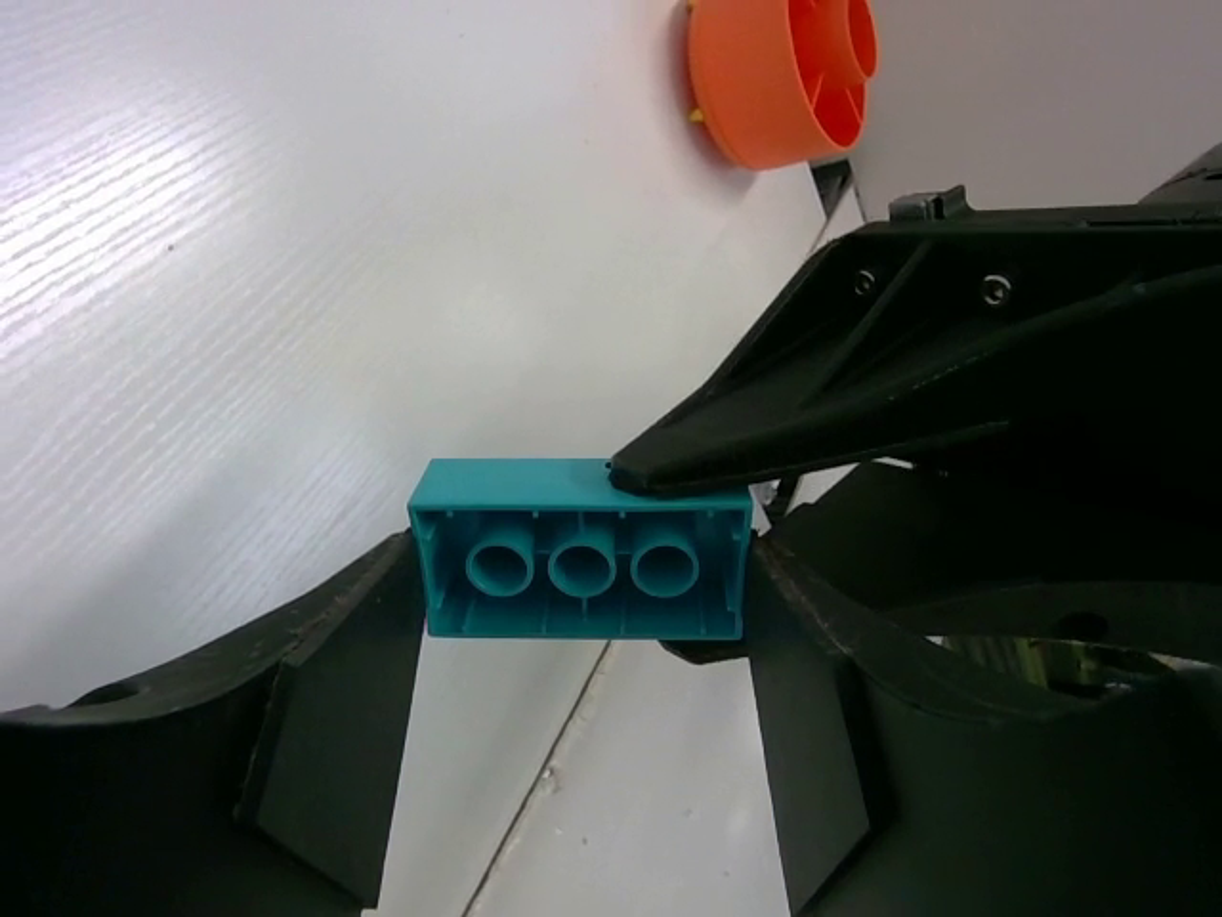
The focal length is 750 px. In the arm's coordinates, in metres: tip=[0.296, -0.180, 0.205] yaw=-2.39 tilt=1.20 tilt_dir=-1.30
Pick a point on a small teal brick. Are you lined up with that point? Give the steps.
Small teal brick: at (537, 549)
Going straight down, the gripper lands at: (584, 552)
Offset right in the picture ≈ -0.009 m
Offset up in the picture ≈ 0.000 m
Picture right, in the arm's axes = (cos(yaw), sin(yaw)) = (cos(-2.39), sin(-2.39)) = (-0.731, -0.683)
Picture up, in the arm's axes = (-sin(yaw), cos(yaw)) = (0.683, -0.731)
Move = offset right · picture right + offset up · picture up = -0.009 · (-0.731, -0.683) + 0.000 · (0.683, -0.731) = (0.007, 0.006) m
New position = tip + move = (0.296, -0.180) + (0.007, 0.006) = (0.303, -0.174) m
Length of the move = √(0.007² + 0.006²) = 0.009 m
Lined up (within 0.02 m)? 0.009 < 0.02, so yes
